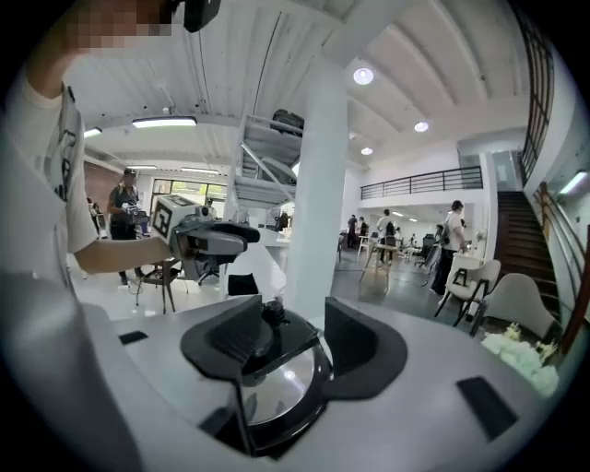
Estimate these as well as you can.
In camera coordinates, point (390, 152) has a depth of 5.26 meters.
Point (415, 155) and point (374, 286) are 5.86 meters apart.
Point (415, 155) appears at a camera distance of 4.27 meters.
Along the optical axis, point (383, 182) is offset behind point (274, 242) by 4.77 meters.
Between point (374, 286) and point (286, 173), the more distant from the lens is point (374, 286).
